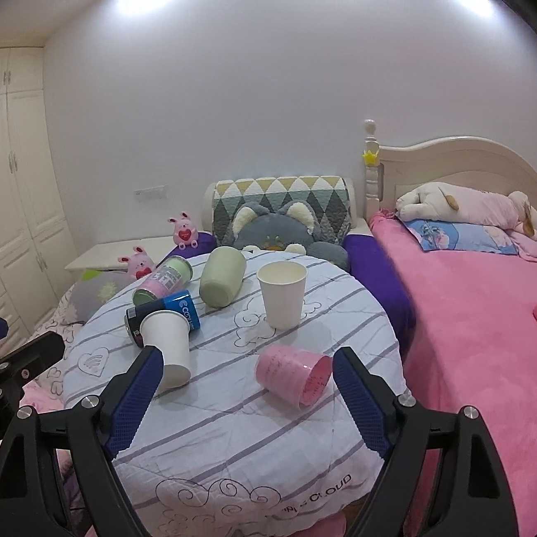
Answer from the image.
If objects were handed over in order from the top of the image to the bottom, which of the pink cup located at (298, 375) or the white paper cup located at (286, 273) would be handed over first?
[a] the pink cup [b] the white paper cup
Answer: b
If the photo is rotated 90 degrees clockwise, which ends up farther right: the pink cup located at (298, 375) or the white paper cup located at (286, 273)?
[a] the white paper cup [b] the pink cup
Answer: a
